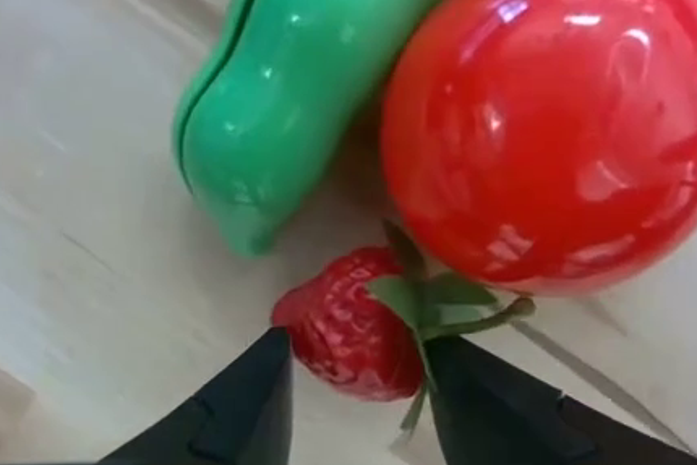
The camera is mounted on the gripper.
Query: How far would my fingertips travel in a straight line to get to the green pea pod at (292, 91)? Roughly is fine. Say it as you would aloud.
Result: Five centimetres
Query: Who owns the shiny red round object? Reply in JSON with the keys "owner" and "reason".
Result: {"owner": null, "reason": "The photo can't show who owns it."}
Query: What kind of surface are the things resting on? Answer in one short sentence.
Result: They are on a pale surface that looks like light wood.
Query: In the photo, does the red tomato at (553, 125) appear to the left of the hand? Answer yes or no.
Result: No
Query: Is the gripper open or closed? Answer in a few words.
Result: Open, with its fingers apart.
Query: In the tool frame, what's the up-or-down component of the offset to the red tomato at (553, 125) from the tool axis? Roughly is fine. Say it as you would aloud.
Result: Five centimetres up
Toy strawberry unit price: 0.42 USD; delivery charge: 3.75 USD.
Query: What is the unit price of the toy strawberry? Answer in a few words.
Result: 0.42 USD
